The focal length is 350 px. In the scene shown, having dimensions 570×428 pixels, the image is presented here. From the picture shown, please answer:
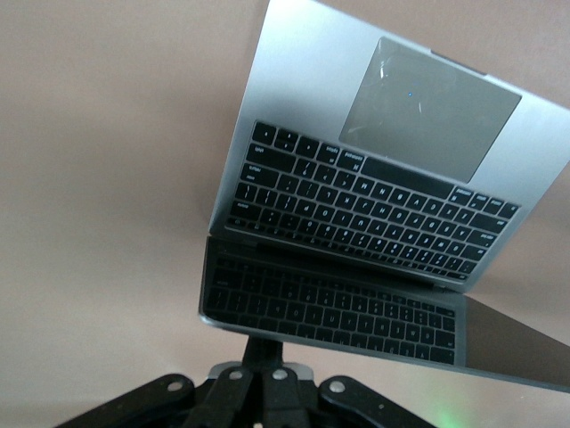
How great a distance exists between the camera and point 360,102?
277mm

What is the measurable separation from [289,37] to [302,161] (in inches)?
3.78

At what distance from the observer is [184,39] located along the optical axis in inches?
9.80

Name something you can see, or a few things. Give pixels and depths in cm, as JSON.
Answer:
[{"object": "laptop", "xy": [383, 117], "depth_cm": 28.4}]

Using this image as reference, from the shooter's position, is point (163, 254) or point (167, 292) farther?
point (167, 292)

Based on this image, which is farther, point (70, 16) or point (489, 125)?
point (489, 125)

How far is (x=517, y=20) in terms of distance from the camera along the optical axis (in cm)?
26.1

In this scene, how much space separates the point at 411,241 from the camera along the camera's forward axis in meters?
0.351

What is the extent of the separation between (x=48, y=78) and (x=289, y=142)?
187 millimetres

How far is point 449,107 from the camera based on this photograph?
0.286 meters

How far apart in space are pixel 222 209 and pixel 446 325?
8.76 inches

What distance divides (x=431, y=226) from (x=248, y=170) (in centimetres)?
19.0

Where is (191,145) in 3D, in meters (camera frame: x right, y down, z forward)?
(-0.081, -0.060, 0.288)

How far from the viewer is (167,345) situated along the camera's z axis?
401mm

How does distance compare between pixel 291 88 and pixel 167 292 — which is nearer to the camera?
pixel 291 88

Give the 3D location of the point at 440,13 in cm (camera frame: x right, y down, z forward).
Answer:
(11.4, -15.2, 25.5)

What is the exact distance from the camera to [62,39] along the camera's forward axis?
0.242 m

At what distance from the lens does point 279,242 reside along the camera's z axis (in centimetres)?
33.8
